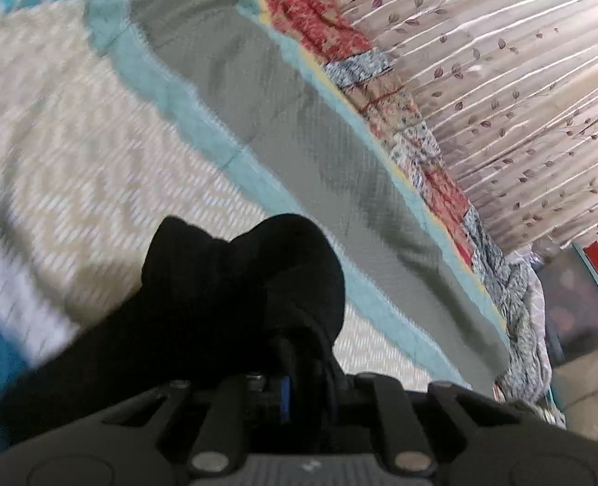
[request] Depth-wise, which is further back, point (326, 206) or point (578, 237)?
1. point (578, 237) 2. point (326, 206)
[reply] 1
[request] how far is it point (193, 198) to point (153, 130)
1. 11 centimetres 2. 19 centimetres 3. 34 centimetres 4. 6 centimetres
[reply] 1
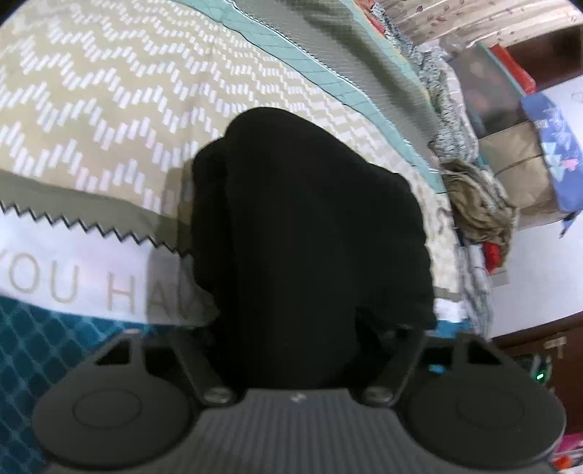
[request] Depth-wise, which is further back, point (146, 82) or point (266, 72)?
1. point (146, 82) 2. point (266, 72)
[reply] 2
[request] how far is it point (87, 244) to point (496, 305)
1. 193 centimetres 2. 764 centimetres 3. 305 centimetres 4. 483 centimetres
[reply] 1
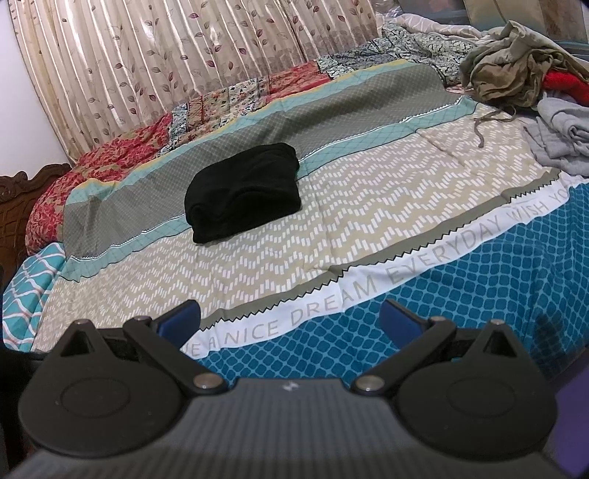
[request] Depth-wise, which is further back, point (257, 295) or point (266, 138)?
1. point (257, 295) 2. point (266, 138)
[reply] 2
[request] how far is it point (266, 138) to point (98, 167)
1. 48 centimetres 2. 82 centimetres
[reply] 2
